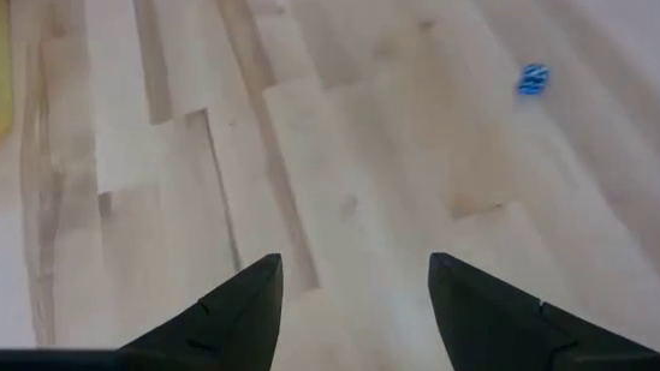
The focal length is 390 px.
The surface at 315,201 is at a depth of 25.0 cm.
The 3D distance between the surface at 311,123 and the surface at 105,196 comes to 15.3 cm.
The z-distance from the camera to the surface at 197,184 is 26.3 cm.
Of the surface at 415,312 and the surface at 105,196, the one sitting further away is the surface at 105,196.
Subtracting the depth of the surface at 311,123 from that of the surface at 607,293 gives -6.6 cm.
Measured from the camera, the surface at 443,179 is 24.9 cm away.
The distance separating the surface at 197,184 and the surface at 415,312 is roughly 16.2 cm.
